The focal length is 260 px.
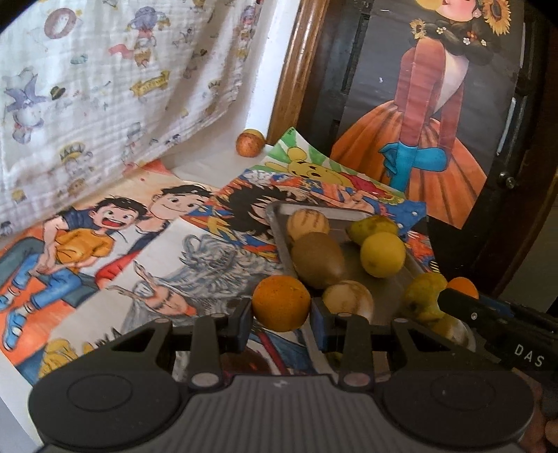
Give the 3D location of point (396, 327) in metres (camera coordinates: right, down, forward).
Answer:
(0.044, 0.033, 0.089)

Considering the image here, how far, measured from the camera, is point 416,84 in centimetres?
66.4

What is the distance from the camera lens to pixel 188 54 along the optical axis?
0.30 metres

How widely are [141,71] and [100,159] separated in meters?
0.12

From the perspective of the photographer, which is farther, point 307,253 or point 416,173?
point 416,173

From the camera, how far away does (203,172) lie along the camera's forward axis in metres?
0.47

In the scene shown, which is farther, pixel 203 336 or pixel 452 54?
pixel 452 54

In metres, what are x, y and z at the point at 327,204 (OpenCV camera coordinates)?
(0.084, -0.067, 0.457)

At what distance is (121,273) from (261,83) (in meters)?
0.63

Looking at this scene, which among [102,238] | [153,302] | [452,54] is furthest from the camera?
[452,54]

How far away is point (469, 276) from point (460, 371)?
43.81 inches

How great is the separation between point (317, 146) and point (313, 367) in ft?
2.71

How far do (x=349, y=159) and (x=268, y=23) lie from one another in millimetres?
537

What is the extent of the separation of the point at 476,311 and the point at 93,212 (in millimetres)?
409

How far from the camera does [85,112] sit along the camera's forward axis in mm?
195

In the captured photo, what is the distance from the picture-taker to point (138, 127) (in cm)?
28.8

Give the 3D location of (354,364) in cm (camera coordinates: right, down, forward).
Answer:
(2.1, 3.5, 6.7)

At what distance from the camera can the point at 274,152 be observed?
631mm

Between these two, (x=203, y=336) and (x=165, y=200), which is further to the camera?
(x=165, y=200)

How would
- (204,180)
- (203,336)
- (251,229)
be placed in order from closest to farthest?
(203,336)
(251,229)
(204,180)

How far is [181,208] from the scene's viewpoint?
0.34m

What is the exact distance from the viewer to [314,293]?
252mm

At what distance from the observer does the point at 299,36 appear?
519 millimetres
